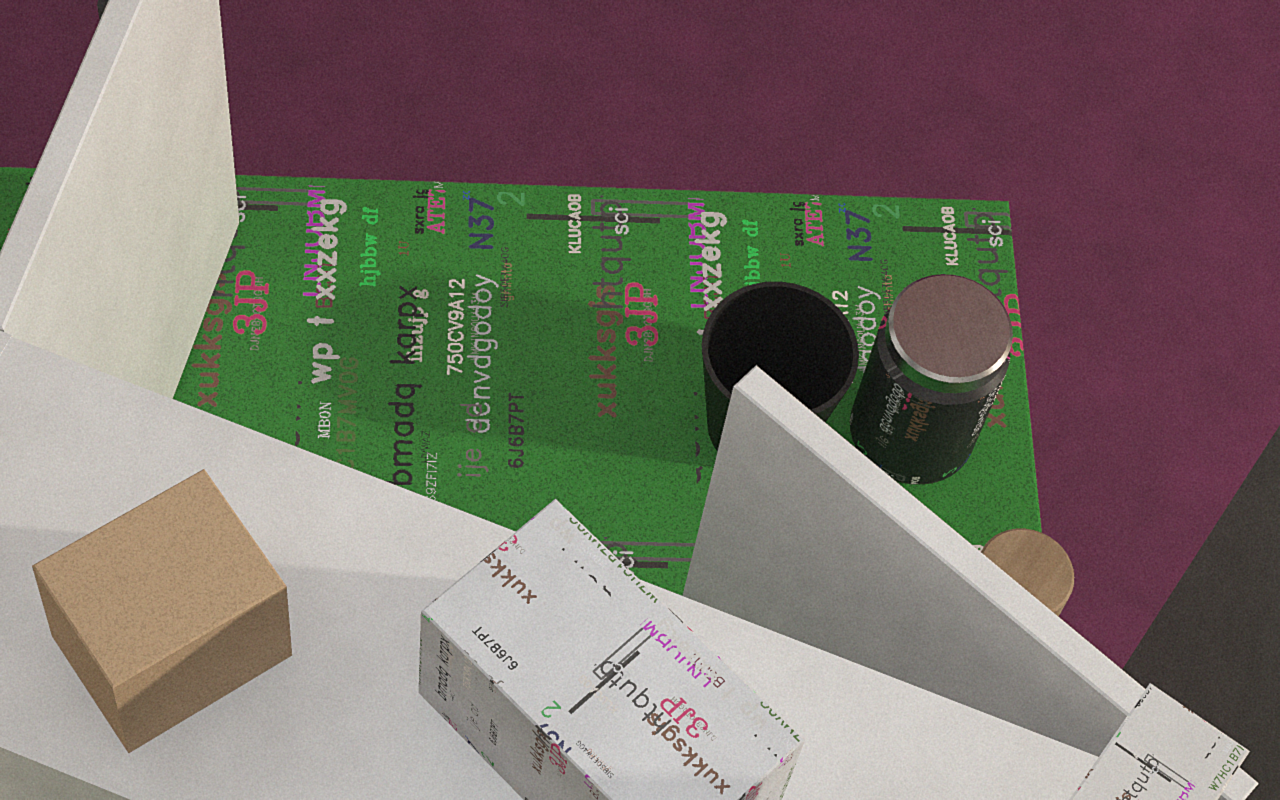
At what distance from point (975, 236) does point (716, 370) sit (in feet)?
0.644

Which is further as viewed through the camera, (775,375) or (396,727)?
(775,375)

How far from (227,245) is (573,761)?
1.982 ft

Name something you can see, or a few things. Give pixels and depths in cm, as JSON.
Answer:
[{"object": "jar", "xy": [931, 378], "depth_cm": 129.3}, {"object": "cup", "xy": [780, 346], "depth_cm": 138.4}]

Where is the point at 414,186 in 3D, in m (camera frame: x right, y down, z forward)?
(-0.127, -0.120, 1.456)

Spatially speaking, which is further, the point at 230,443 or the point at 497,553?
the point at 230,443

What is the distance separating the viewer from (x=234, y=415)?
1.377m

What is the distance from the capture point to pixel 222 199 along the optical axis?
1.375 metres

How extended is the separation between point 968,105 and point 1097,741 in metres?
1.493

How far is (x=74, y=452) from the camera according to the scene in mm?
1013

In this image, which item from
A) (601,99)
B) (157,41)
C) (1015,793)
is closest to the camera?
(1015,793)

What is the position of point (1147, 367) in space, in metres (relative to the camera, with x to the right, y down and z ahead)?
(0.459, -0.029, 2.335)

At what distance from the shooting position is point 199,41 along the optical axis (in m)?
1.238

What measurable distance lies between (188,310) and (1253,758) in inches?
33.35

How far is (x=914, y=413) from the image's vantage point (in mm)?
1321

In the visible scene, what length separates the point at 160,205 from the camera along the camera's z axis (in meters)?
1.243

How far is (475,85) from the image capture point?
95.27 inches

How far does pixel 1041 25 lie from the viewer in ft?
8.239
